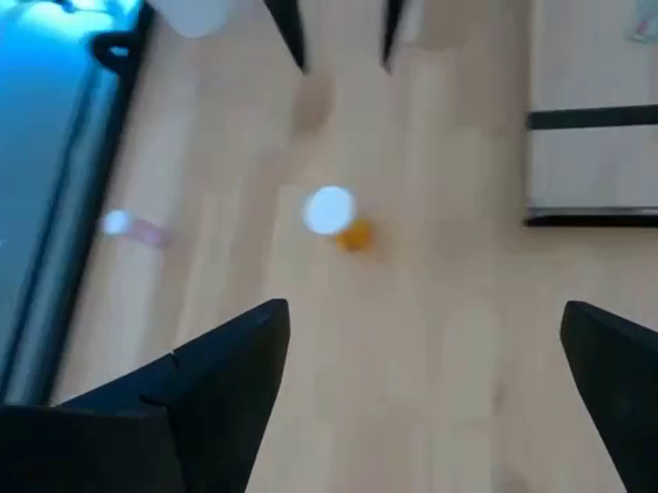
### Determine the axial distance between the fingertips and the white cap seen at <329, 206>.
about 11.2 inches

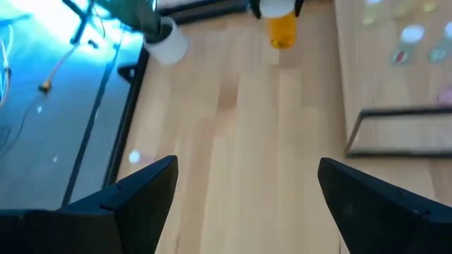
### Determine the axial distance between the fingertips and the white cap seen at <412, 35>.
about 10.5 inches

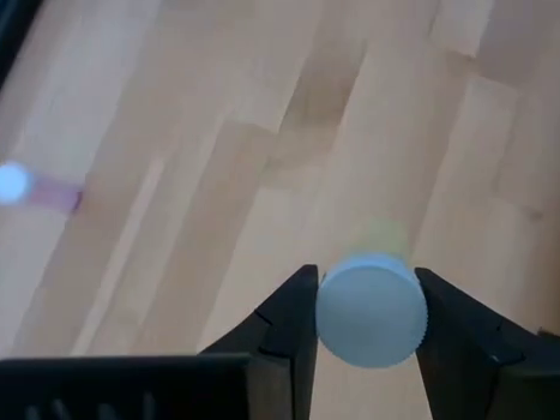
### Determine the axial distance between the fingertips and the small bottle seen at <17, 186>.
about 6.2 inches

